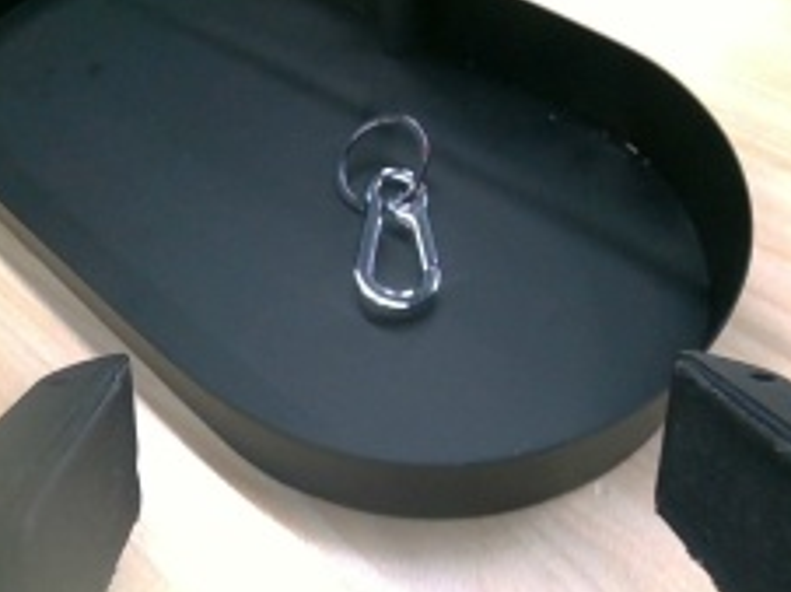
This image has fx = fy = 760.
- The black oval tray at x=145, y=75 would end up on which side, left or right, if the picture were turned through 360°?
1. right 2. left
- 2
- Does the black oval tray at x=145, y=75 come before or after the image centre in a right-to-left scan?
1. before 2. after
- 2
